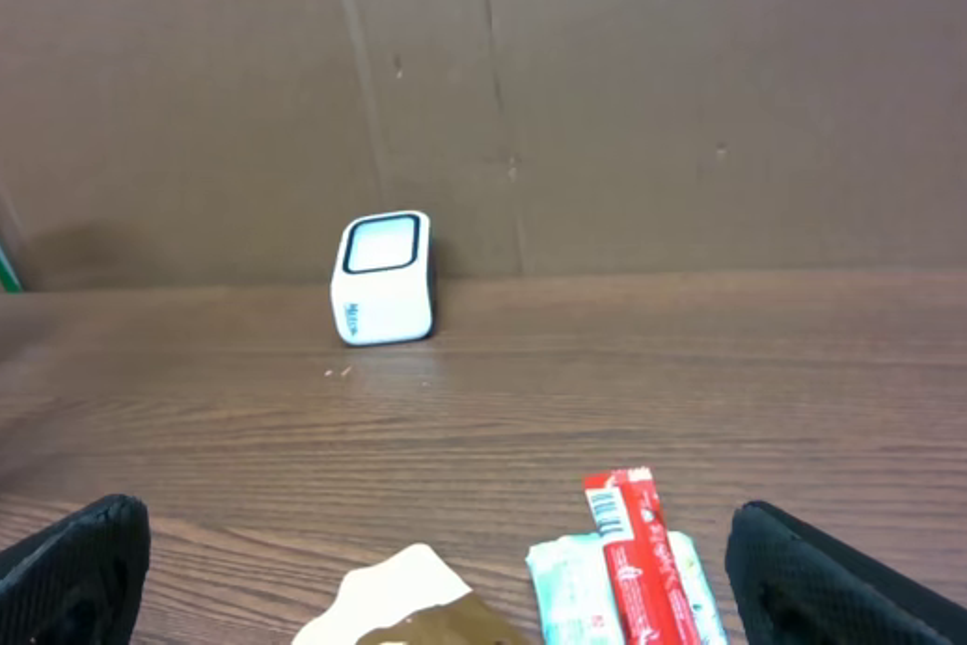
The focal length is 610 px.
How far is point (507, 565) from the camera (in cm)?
30.8
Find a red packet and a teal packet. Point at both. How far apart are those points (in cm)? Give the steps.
Red packet: pixel (619, 489), depth ≈ 28.8 cm
Teal packet: pixel (569, 571), depth ≈ 26.5 cm
Offset across the image ≈ 4.1 cm
Depth offset = 28.8 - 26.5 = 2.3 cm
Distance = √(offset across the image² + depth offset²) = √(4.1² + 2.3²) = 4.7 cm
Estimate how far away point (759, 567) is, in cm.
8.6
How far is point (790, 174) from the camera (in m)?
0.51
